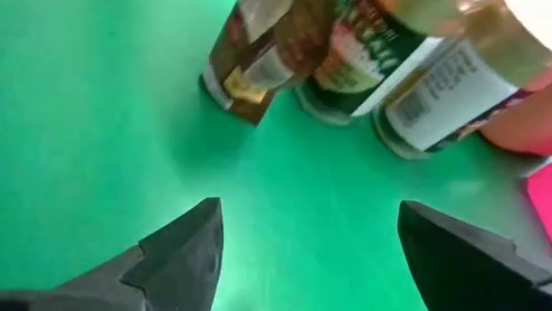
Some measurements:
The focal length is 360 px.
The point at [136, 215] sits 0.169 m from the camera.
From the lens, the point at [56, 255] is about 0.149 m away.
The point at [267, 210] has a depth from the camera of 0.194 m.
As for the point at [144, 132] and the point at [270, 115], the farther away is the point at [270, 115].
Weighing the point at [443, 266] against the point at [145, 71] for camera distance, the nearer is the point at [443, 266].
